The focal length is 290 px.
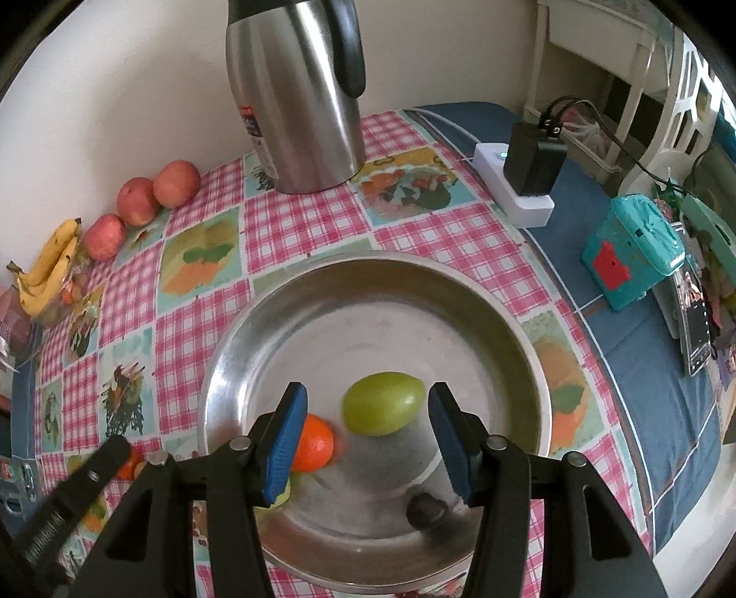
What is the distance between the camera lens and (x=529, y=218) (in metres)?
0.240

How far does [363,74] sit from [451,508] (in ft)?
1.063

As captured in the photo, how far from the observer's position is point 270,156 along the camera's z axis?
262 mm

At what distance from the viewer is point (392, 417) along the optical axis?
14.8 centimetres

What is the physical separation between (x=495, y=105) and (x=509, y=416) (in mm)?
519

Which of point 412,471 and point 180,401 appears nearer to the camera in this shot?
point 412,471

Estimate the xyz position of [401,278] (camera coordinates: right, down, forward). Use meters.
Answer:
(0.025, -0.016, 0.210)

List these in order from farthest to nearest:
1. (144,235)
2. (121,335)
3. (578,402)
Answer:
(144,235), (121,335), (578,402)

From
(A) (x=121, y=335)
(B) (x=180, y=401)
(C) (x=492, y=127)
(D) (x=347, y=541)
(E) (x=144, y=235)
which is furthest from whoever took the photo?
(C) (x=492, y=127)

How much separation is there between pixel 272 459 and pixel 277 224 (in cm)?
25.3

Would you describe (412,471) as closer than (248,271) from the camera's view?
Yes

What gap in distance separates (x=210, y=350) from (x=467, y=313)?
0.704 ft

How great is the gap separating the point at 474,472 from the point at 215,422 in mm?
177

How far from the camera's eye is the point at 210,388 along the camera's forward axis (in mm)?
173

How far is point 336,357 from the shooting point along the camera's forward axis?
0.209 meters

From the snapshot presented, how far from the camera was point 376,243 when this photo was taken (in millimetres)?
253

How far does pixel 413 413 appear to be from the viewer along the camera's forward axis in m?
0.155

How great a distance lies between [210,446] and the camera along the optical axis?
15.4 cm

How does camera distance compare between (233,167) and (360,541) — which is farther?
(233,167)

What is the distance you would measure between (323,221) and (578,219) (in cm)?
28.5

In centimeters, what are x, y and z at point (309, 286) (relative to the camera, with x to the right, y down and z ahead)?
(-4.4, -1.0, 21.2)

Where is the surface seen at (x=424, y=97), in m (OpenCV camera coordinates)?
(0.094, -0.340, 0.384)

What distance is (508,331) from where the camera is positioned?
171mm
